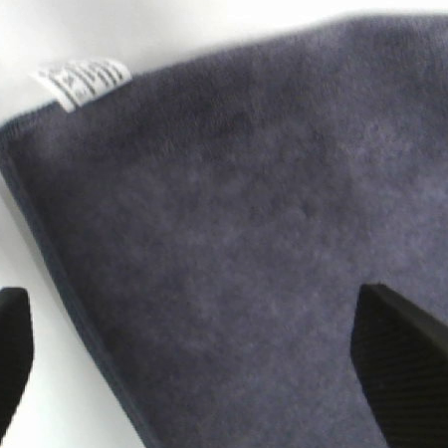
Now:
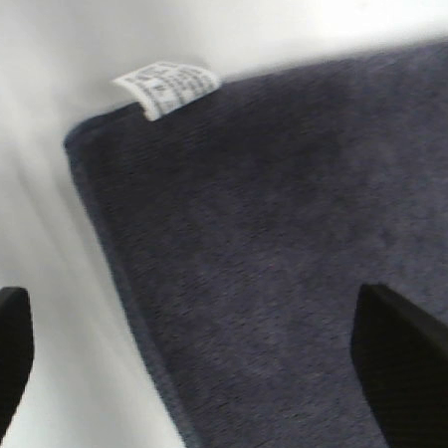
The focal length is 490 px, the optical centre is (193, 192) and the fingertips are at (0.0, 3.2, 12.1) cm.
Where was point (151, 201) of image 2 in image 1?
[80, 189]
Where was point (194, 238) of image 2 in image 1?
[124, 221]
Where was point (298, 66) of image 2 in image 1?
[201, 53]
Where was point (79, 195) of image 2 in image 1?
[10, 187]
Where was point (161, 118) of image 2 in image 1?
[77, 110]
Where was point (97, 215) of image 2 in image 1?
[29, 207]
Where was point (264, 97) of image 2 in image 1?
[173, 82]
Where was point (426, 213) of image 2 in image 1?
[343, 184]
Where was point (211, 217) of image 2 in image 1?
[138, 201]
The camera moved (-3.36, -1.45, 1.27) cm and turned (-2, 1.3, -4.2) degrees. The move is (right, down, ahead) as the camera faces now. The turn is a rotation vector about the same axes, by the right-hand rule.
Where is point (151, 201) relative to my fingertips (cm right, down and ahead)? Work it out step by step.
Match in image 1: (80, 189)
Lens distortion: small
Corrected for the turn = (80, 189) rotated by (2, -1.3, 4.2) degrees = (69, 163)
Parallax in x = 69 − 151 = -82 px
Pixels from centre = 69 − 193 = -124 px
Depth = (focal length × move right − pixels from centre × move ahead) / parallax = (490 × (-3.36) − (-124) × 1.27) / (-82) = (-1646.4 − (-157.48)) / (-82) = -1488.92 / (-82) = 18.2 cm
Right of the camera = (x − centre x) × depth / focal length = (151 − 193) × 18.2 / 490 = -1.6 cm
Down from the camera = (y − centre y) × depth / focal length = (201 − 192) × 18.2 / 490 = 0.3 cm
Offset = (right, down, depth) − fingertips = (-1.6, 0.3, 18.2) − (0.0, 3.2, 12.1) = (-1.6, -2.9, 6.1) cm
Between the fingers? no
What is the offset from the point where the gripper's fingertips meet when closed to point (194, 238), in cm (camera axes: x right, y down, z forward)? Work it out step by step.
Match in image 1: (124, 221)
Lens distortion: small
Corrected for the turn = (124, 221) rotated by (2, -1.3, 4.2) degrees = (111, 198)
Parallax in x = 111 − 194 = -83 px
Pixels from centre = 111 − 193 = -82 px
Depth = (focal length × move right − pixels from centre × move ahead) / parallax = (490 × (-3.36) − (-82) × 1.27) / (-83) = (-1646.4 − (-104.14)) / (-83) = -1542.26 / (-83) = 18.6 cm
Right of the camera = (x − centre x) × depth / focal length = (194 − 193) × 18.6 / 490 = 0.0 cm
Down from the camera = (y − centre y) × depth / focal length = (238 − 192) × 18.6 / 490 = 1.7 cm
Offset = (right, down, depth) − fingertips = (0.0, 1.7, 18.6) − (0.0, 3.2, 12.1) = (0.0, -1.5, 6.5) cm
Between the fingers? no
